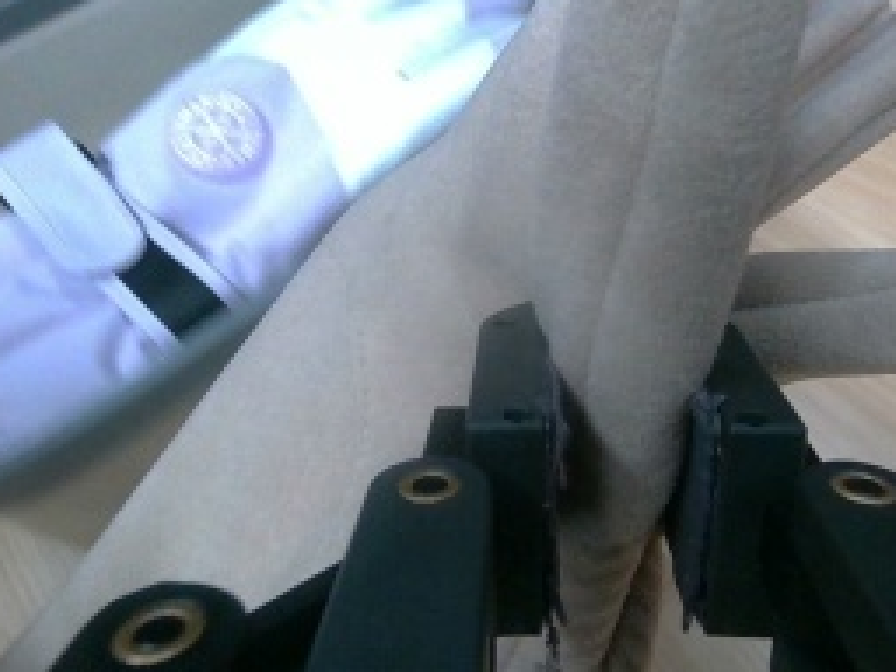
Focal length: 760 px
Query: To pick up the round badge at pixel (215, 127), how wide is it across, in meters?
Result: 0.028 m
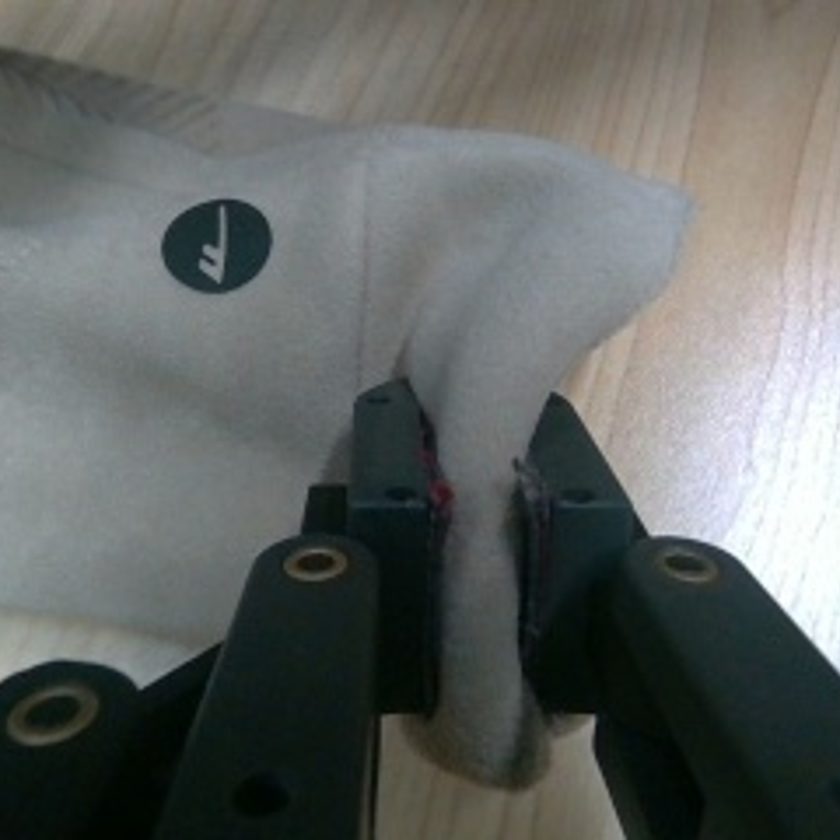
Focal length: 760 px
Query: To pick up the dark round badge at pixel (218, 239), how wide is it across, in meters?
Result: 0.019 m
